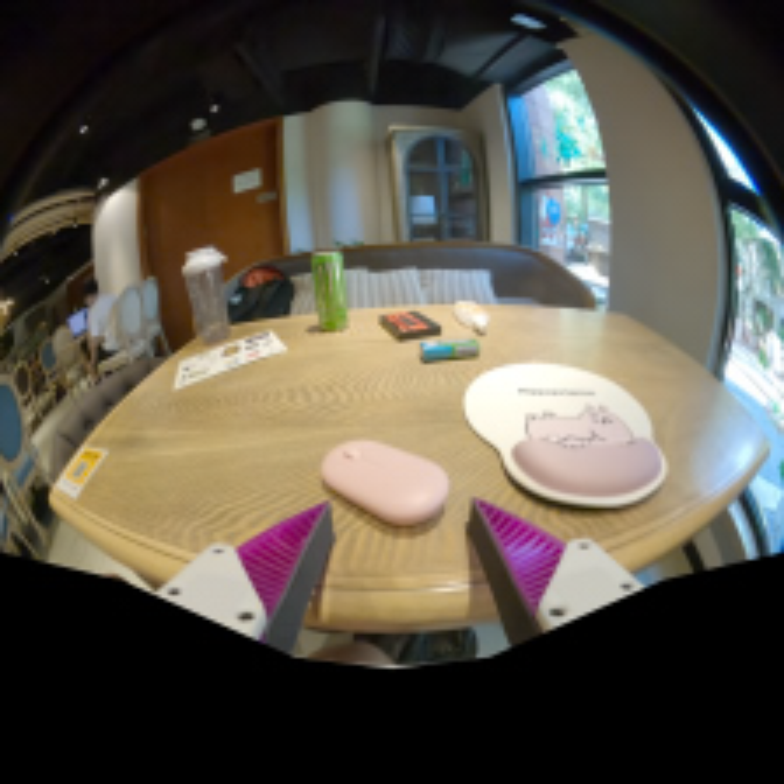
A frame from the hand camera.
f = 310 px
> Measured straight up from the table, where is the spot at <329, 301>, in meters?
0.057 metres
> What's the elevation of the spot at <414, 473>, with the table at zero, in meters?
0.022 metres
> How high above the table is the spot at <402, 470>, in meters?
0.021 metres
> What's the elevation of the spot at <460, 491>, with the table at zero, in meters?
0.000 metres
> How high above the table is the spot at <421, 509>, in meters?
0.019 metres
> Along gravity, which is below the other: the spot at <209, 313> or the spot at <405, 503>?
the spot at <405, 503>
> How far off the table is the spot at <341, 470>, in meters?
0.018 metres
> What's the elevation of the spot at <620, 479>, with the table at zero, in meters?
0.017 metres
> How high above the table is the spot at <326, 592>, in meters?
0.000 metres
